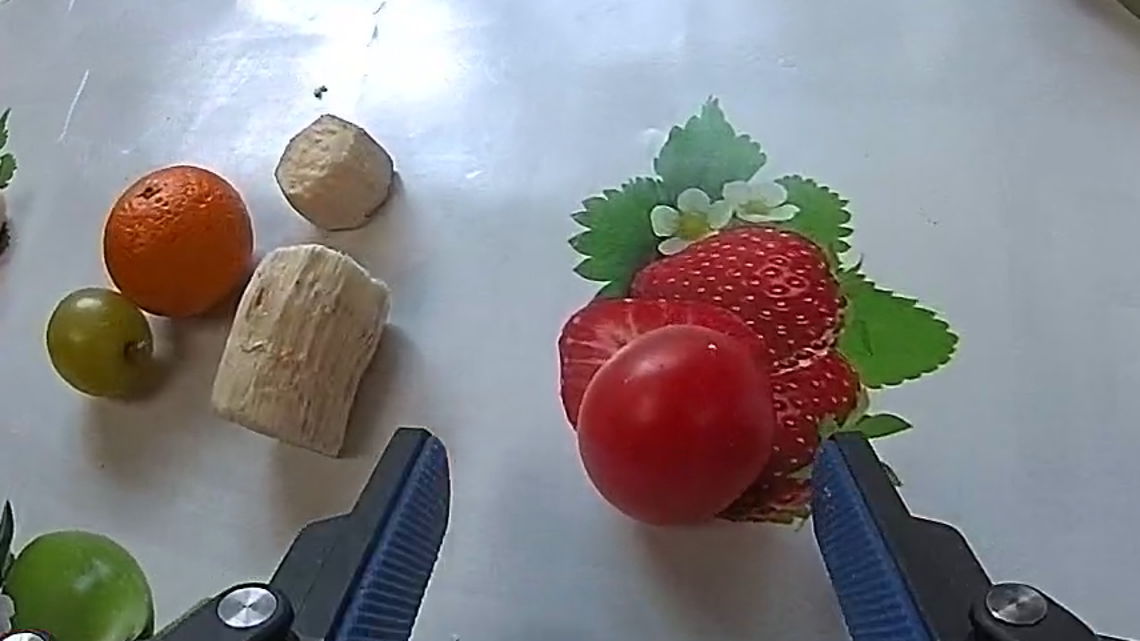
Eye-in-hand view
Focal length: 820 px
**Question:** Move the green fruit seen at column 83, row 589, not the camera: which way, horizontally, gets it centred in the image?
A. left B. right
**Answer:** B

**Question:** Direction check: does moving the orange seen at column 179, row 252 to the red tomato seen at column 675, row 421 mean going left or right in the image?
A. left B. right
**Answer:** B

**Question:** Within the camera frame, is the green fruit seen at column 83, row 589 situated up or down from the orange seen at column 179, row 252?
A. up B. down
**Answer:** B

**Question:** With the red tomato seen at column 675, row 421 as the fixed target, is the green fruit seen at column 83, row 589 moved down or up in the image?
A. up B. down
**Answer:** A

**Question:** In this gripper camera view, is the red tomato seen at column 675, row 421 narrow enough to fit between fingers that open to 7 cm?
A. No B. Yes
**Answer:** B

